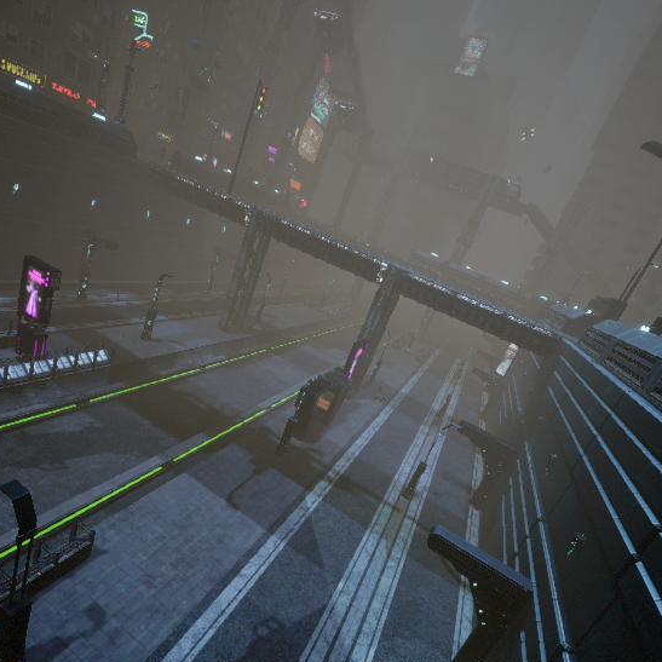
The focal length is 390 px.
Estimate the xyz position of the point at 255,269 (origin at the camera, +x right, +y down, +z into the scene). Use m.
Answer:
(-7.42, -6.02, 38.65)

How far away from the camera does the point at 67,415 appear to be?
21.1 m

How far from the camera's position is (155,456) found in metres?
19.5

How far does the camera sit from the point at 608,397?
14687 millimetres

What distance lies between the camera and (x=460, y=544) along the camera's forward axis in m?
13.5

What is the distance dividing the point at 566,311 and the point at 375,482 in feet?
73.6

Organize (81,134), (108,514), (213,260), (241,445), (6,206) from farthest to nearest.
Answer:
1. (213,260)
2. (81,134)
3. (6,206)
4. (241,445)
5. (108,514)

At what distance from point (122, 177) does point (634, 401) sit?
4141 cm

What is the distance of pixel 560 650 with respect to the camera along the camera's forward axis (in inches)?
384

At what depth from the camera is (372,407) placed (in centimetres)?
3409

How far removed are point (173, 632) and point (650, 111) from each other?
97.9 metres

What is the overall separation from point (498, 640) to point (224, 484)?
1300cm

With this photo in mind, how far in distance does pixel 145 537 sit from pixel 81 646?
4050mm

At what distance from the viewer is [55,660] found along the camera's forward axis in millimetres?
10408

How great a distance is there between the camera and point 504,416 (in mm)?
32669

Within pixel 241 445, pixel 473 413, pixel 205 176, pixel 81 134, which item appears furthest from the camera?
pixel 205 176

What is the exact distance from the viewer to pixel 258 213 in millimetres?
34198

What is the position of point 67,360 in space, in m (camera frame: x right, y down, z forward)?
(-15.66, 1.77, 23.00)

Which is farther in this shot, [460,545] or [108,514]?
[108,514]

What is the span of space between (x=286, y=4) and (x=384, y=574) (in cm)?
6222

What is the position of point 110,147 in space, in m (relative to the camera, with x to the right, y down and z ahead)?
(-19.39, -16.11, 34.93)

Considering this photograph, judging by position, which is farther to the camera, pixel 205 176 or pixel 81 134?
pixel 205 176

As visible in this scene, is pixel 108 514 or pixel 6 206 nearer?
pixel 108 514
